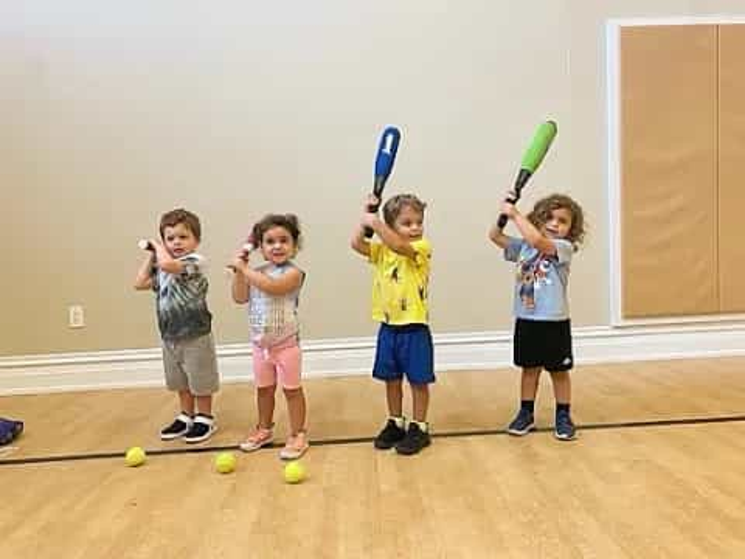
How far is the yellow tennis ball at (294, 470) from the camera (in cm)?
251.2
